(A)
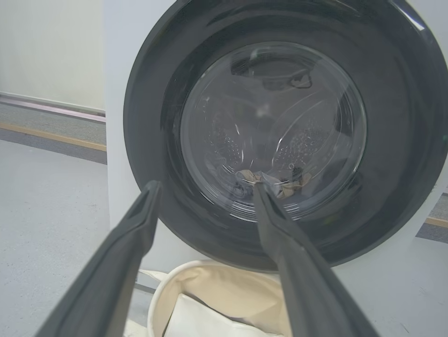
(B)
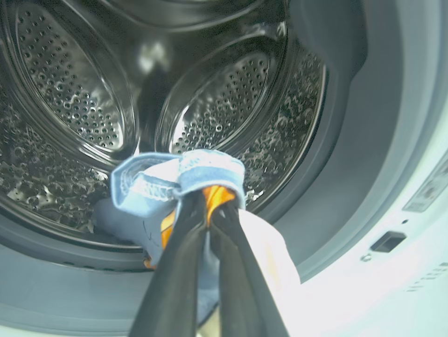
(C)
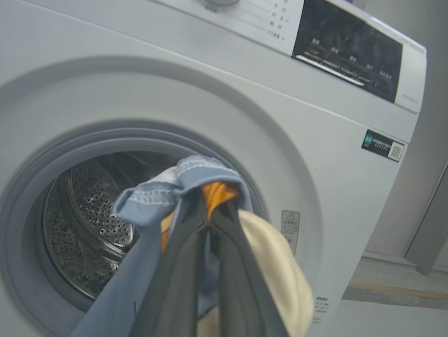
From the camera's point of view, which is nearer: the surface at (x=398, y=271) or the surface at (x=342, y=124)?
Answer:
The surface at (x=342, y=124)
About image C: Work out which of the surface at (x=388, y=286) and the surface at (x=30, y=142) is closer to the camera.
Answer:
The surface at (x=30, y=142)
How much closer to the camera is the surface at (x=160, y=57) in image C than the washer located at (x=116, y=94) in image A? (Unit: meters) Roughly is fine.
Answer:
0.18 metres
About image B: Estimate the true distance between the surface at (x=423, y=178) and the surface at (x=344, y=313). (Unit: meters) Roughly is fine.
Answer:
0.16 metres
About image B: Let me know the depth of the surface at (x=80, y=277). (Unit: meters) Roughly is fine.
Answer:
0.24 metres
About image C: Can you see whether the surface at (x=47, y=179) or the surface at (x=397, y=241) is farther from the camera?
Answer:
The surface at (x=397, y=241)
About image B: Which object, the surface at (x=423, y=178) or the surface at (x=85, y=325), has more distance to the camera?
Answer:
The surface at (x=85, y=325)
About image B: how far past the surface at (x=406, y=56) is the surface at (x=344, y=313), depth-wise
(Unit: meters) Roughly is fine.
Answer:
0.13 metres
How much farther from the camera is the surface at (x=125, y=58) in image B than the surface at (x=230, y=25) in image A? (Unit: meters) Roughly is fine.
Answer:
0.05 metres
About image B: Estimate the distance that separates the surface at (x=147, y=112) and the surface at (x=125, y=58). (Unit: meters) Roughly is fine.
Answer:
0.10 metres
